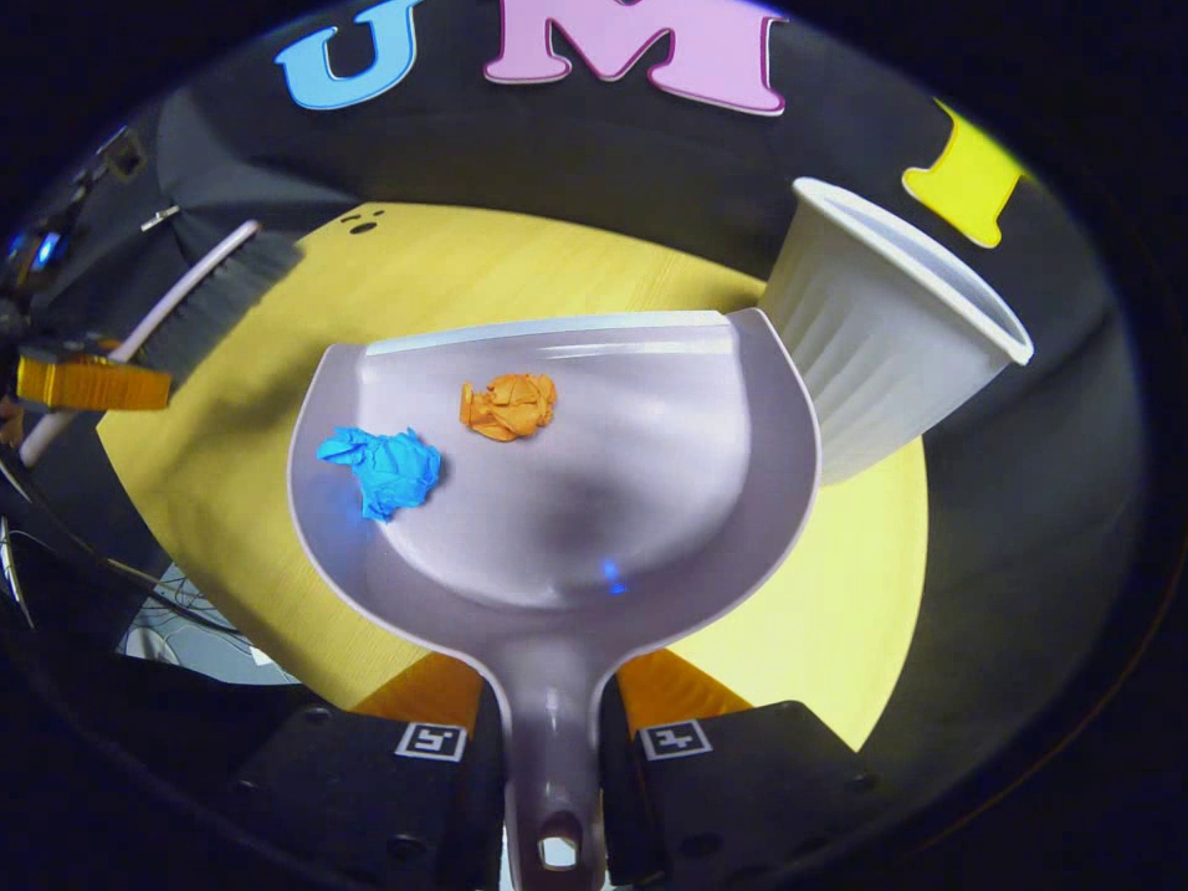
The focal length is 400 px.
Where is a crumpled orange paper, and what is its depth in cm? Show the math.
Location: (508, 405)
Edge pixels: (460, 407), (554, 407)
Span in pixels = 554 - 460 = 94 px
Actual span ≈ 4.2 cm
Distance = focal length * actual span / span in pixels = 400 * 4.2 / 94 = 17.9 cm
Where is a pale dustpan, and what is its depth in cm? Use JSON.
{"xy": [608, 493], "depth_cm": 15.7}
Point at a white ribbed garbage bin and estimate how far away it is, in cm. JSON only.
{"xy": [875, 326], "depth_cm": 12.7}
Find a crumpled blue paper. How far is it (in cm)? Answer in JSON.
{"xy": [384, 469], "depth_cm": 16.1}
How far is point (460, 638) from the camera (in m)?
0.12
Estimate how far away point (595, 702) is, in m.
0.09
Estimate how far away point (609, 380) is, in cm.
17.0
